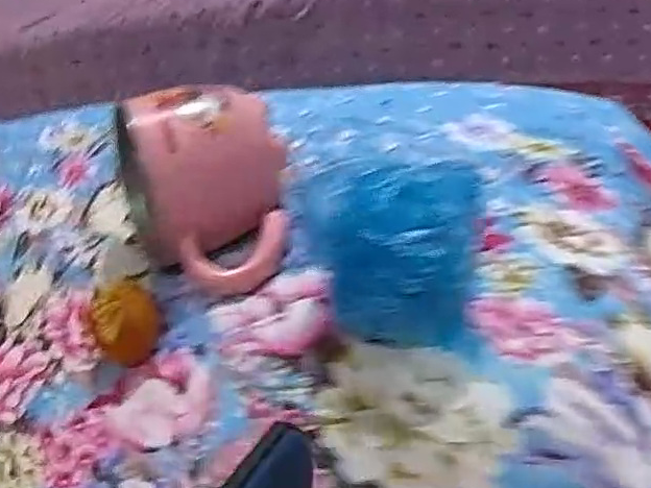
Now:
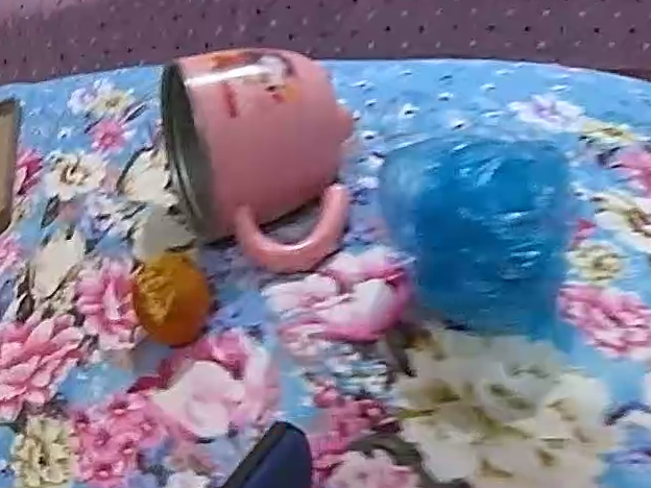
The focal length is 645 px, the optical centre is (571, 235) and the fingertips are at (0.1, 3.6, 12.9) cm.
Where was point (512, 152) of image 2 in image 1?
[415, 175]
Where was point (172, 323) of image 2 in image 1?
[123, 345]
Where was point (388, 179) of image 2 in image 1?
[308, 205]
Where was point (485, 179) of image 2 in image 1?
[387, 201]
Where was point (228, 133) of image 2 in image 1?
[169, 168]
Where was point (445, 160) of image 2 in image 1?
[353, 184]
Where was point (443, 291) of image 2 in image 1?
[351, 307]
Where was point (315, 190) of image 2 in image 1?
[256, 217]
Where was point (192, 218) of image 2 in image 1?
[148, 247]
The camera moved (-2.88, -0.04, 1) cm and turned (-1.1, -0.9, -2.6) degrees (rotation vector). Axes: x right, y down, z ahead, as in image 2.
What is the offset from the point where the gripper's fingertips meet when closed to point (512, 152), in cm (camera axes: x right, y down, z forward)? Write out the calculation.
In image 1: (415, 175)
Lens distortion: small
Corrected for the turn = (415, 175) rotated by (1.1, 0.9, 2.6) degrees = (429, 156)
Shift in x = 429 − 512 = -83 px
Pixels from centre = 429 − 571 = -142 px
Depth = (focal length × move right − pixels from centre × move ahead) ÷ shift = (645 × (-2.88) − (-142) × 1) ÷ (-83) = (-1857.6 − (-142)) ÷ (-83) = -1715.6 ÷ (-83) = 20.7 cm
Right of the camera = (x − centre x) × depth ÷ focal length = (512 − 571) × 20.7 ÷ 645 = -1.9 cm
Down from the camera = (y − centre y) × depth ÷ focal length = (152 − 235) × 20.7 ÷ 645 = -2.7 cm
Offset = (right, down, depth) − fingertips = (-1.9, -2.7, 20.7) − (0.1, 3.6, 12.9) = (-2.0, -6.3, 7.8) cm
If I closed now, would that point be between the fingertips? no
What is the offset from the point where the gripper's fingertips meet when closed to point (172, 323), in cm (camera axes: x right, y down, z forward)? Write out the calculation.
In image 1: (123, 345)
Lens distortion: too large to triangulate
Depth ≈ 18.5 cm
Right of the camera ≈ -13.4 cm
Down from the camera ≈ 3.0 cm
Offset = (right, down, depth) − fingertips = (-13.4, 3.0, 18.5) − (0.1, 3.6, 12.9) = (-13.5, -0.6, 5.6) cm
If I closed now, would that point be between the fingertips? no
